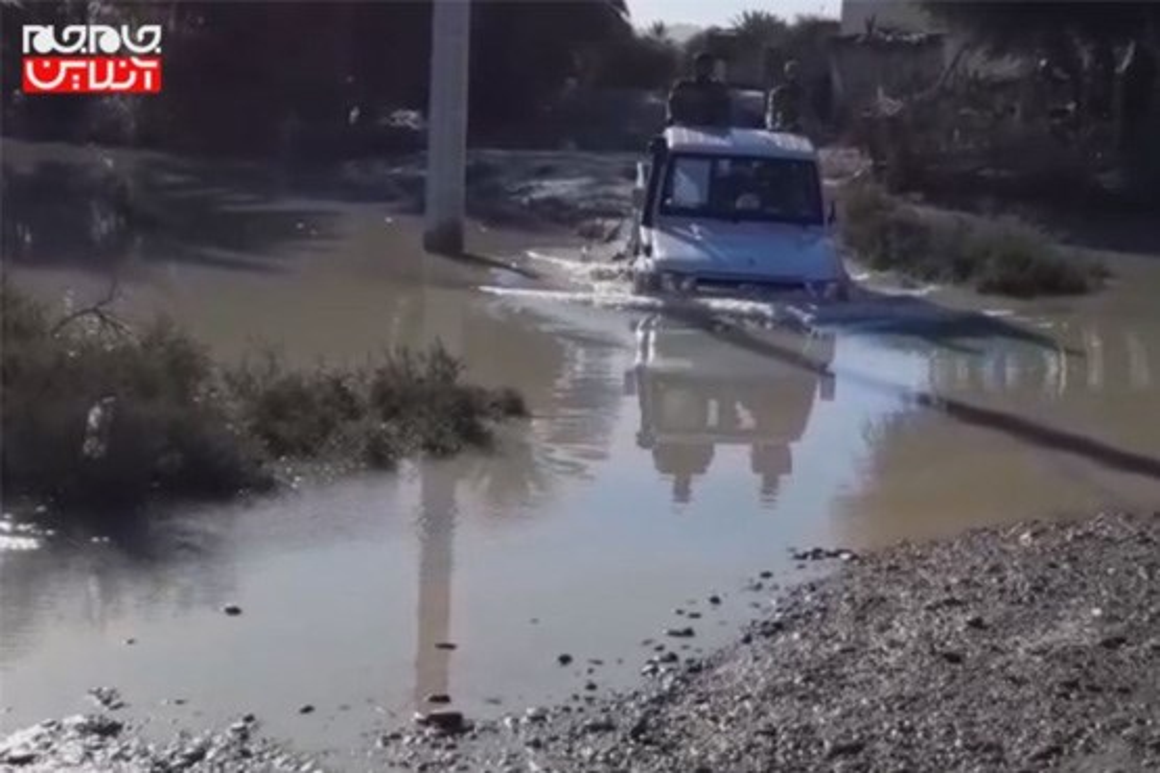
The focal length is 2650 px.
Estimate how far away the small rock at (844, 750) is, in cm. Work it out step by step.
Edges: (825, 753), (864, 745)
True span ≈ 12.8 cm
Span in the image = √((864 − 825)² + (753 − 745)²) = 40 px
Depth = focal length × true span ÷ span in the image = 2650 × 12.8 ÷ 40 = 848.0 cm
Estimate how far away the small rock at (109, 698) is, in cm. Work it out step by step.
Edges: (87, 691), (125, 704)
True span ≈ 14.2 cm
Span in the image = √((125 − 87)² + (704 − 691)²) = 40 px
Depth = focal length × true span ÷ span in the image = 2650 × 14.2 ÷ 40 = 940.8 cm
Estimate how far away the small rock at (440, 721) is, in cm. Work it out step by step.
Edges: (415, 720), (466, 720)
True span ≈ 17.5 cm
Span in the image = 466 − 415 = 51 px
Depth = focal length × true span ÷ span in the image = 2650 × 17.5 ÷ 51 = 909.3 cm
